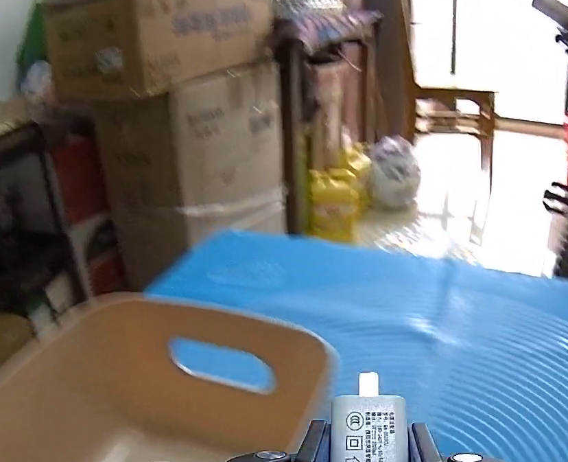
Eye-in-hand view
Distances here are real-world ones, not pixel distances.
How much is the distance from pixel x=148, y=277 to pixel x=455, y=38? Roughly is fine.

252 cm

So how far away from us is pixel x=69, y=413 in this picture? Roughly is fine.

34 cm

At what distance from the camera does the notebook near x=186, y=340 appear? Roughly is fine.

No notebook in view

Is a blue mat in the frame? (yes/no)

Yes

